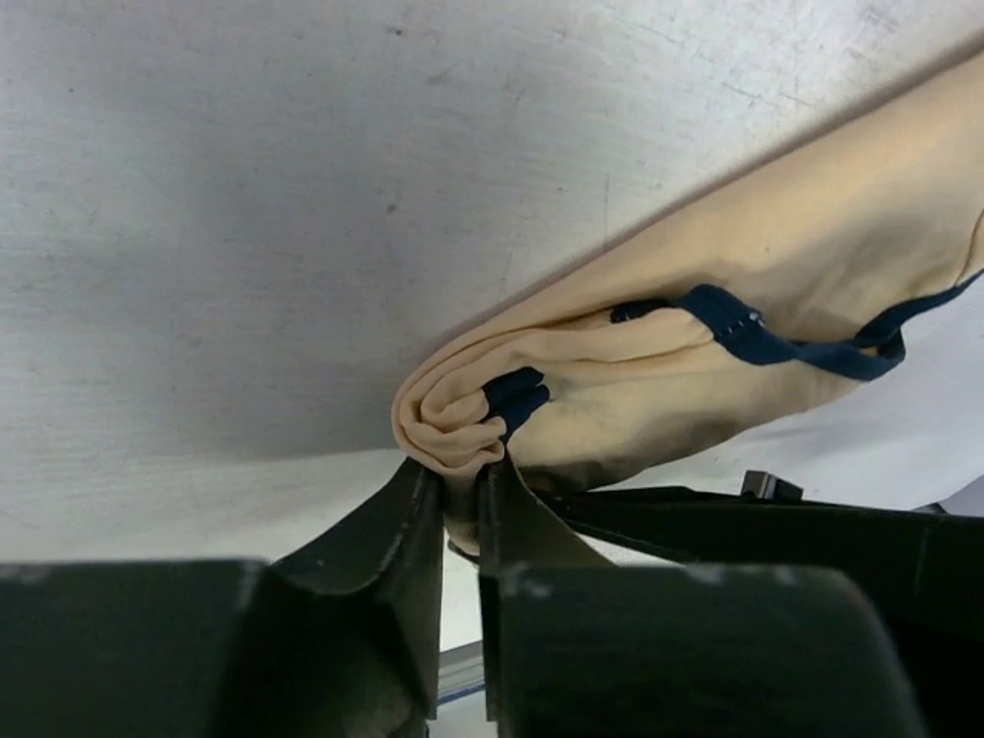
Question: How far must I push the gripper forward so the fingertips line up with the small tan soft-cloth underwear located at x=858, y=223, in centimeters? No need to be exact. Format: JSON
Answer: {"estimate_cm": 3}

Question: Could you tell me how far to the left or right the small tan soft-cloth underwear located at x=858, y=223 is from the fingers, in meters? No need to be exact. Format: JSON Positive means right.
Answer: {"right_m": 0.09}

